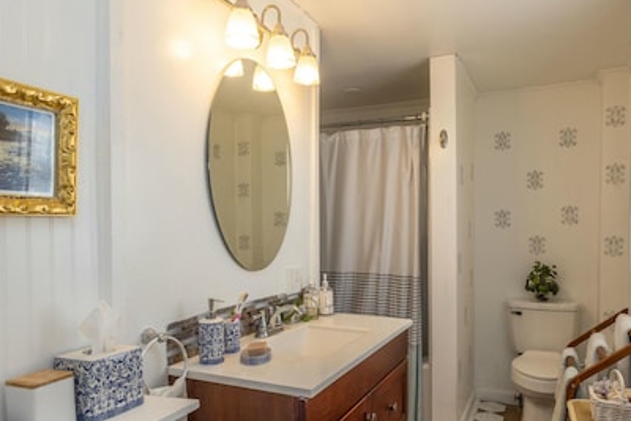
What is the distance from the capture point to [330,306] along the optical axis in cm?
213

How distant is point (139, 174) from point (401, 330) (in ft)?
3.82

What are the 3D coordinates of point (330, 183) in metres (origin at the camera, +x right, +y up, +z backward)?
(0.11, 0.17, -2.96)

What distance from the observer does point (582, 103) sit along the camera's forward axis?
302 centimetres

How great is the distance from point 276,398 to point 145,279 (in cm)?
52

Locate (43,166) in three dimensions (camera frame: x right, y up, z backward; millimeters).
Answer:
(-624, 97, -1105)

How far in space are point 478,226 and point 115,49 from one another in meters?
2.75

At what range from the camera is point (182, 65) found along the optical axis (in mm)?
1519

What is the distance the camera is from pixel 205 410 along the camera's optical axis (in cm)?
130

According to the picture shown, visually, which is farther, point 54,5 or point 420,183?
point 420,183

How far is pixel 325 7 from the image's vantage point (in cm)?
208

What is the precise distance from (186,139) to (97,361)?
76 cm

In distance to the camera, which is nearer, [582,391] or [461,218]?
[582,391]

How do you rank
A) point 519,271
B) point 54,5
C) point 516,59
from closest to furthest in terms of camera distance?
1. point 54,5
2. point 516,59
3. point 519,271

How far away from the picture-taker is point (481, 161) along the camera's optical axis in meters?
3.33

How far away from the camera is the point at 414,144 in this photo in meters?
2.73

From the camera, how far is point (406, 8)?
2046 millimetres

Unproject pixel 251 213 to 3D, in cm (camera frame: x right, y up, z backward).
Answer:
(-25, -2, -183)

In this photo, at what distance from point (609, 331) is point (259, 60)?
2.59 metres

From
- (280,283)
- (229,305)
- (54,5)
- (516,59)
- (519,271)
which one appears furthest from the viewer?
(519,271)

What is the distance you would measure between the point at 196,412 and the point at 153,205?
2.04 feet

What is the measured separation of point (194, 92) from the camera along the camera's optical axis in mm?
1570

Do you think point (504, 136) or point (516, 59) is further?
point (504, 136)
